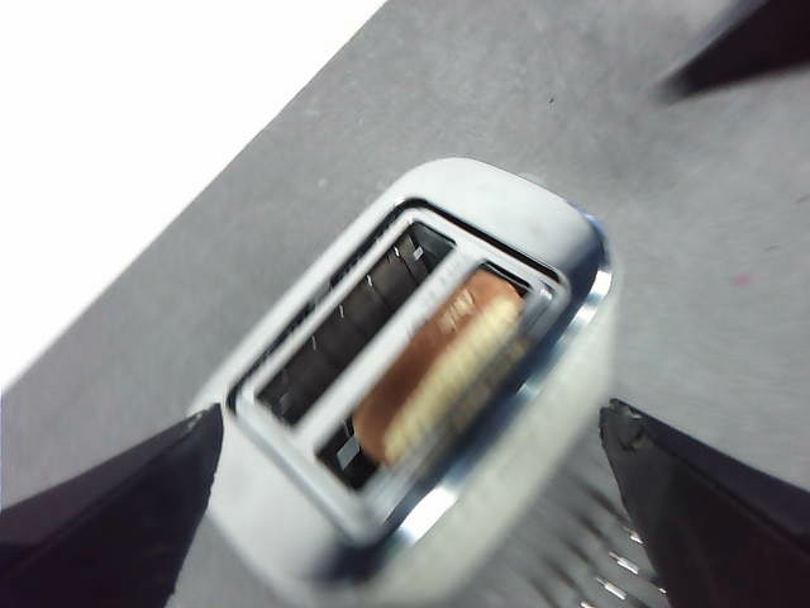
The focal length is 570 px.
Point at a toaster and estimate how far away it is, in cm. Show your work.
Pixel: (557, 242)
Opposite edges: (256, 573), (575, 208)
Size in the image = √((575 - 256)² + (573 - 208)²) = 485 px
Actual size ≈ 24.6 cm
Distance from the camera = focal length × actual size / size in the image = 570 × 24.6 / 485 = 28.9 cm
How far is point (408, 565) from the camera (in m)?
0.283
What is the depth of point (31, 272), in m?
0.576
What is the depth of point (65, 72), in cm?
50.5
